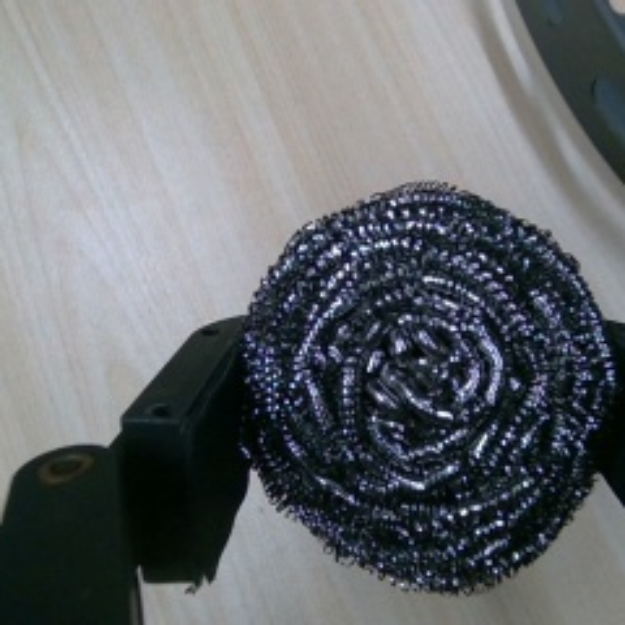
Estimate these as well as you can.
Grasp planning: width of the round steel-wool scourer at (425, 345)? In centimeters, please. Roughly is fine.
6 centimeters.
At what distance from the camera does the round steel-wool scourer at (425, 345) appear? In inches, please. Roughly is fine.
3 inches.
